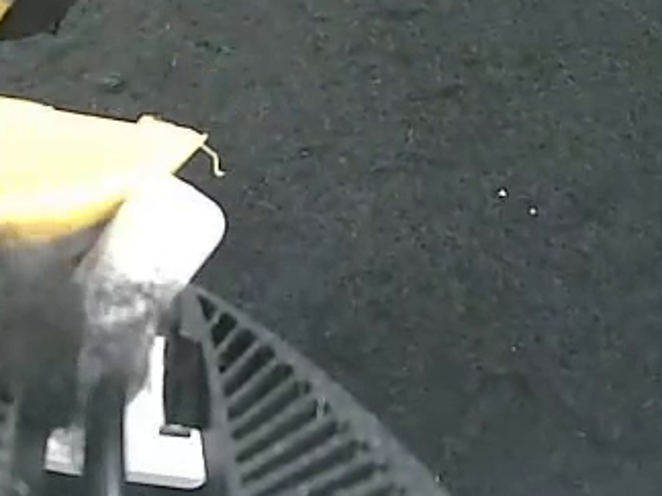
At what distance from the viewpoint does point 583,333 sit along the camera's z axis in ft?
0.812

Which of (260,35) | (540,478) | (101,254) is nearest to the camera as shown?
(101,254)

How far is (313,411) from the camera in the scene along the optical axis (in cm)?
10.6

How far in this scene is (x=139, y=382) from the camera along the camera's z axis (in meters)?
0.123

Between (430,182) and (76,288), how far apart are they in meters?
0.147

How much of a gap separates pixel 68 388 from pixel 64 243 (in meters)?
0.019

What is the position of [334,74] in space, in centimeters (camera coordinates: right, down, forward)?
(0.1, -4.8, 25.6)

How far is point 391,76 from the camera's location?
0.260 m

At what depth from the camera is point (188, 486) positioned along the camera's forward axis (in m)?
0.207

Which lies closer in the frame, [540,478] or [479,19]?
[540,478]

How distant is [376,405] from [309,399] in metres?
0.123

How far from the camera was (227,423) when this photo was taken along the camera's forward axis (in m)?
0.104

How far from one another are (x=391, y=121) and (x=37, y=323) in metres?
0.156

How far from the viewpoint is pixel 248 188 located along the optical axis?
23.9 centimetres

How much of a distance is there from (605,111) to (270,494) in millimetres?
206

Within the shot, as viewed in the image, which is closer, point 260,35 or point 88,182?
point 88,182

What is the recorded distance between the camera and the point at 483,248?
0.817 feet

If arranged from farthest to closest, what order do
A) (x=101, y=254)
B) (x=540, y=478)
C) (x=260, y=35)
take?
(x=260, y=35), (x=540, y=478), (x=101, y=254)

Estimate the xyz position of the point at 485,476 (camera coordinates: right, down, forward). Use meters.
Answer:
(0.035, 0.053, 0.229)

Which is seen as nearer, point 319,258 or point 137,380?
point 137,380

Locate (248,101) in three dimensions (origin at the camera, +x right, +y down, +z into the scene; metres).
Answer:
(-0.022, -0.039, 0.247)

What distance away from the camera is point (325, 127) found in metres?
0.250

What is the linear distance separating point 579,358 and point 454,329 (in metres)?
0.032
